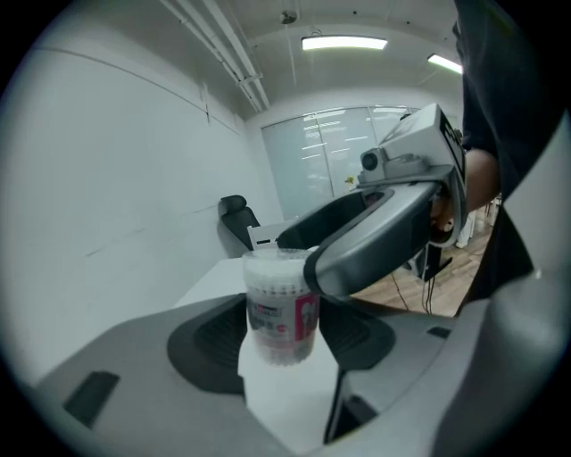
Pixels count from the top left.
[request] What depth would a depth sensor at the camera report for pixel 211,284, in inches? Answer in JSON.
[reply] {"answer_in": 19.7}
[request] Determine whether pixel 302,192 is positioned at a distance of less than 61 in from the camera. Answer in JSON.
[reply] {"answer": false}
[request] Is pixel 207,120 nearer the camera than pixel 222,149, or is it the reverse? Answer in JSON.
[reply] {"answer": "pixel 207,120"}
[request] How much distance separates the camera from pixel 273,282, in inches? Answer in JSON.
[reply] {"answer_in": 2.7}
